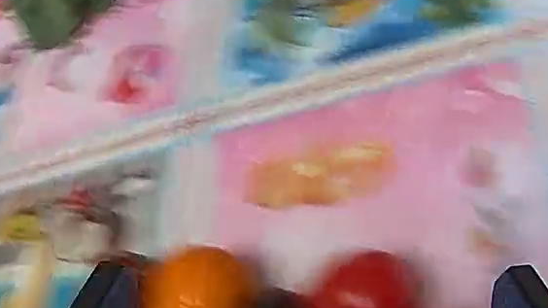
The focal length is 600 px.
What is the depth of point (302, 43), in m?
0.265
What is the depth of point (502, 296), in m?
0.105
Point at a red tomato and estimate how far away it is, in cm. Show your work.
Pixel: (365, 298)
Endpoints: (308, 303), (417, 296)
Span in the image = sqrt((417 - 308)^2 + (303 - 296)^2) = 109 px
Real span: about 3.0 cm
Distance from the camera = focal length * real span / span in the image = 600 * 3.0 / 109 = 16.5 cm
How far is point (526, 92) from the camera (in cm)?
20.1
